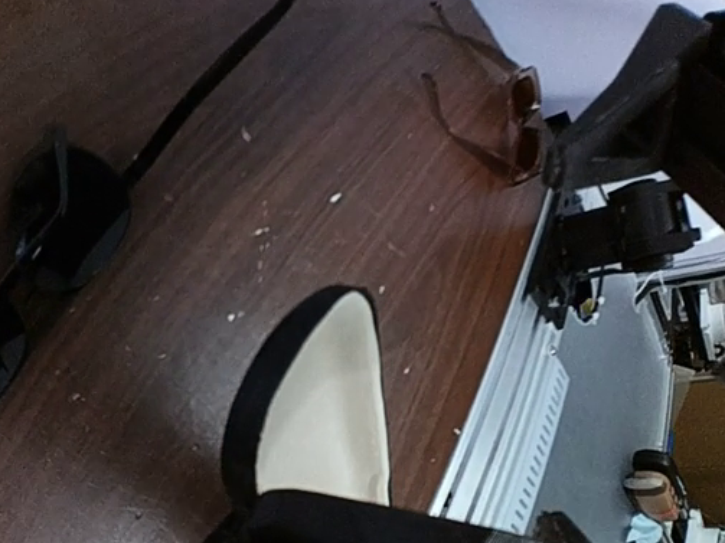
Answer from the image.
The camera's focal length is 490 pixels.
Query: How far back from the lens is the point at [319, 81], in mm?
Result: Around 306 millimeters
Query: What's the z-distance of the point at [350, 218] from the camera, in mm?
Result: Around 302 millimeters
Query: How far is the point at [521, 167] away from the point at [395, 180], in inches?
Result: Around 7.2 inches
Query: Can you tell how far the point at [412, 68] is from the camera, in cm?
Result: Around 38.4 centimeters
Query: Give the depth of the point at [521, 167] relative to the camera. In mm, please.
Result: Around 456 millimeters
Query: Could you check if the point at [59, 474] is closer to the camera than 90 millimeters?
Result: No
